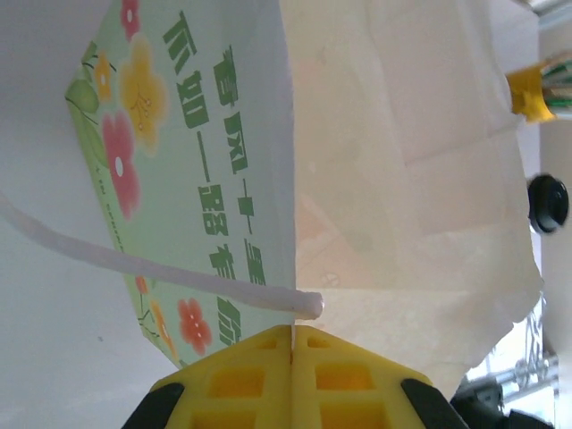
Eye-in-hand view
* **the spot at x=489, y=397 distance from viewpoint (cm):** 60.6
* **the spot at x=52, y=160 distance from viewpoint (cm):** 31.0
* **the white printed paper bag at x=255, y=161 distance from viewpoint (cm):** 9.6
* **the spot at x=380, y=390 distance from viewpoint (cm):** 6.1
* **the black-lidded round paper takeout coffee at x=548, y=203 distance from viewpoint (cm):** 50.6
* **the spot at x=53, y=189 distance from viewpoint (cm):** 31.0
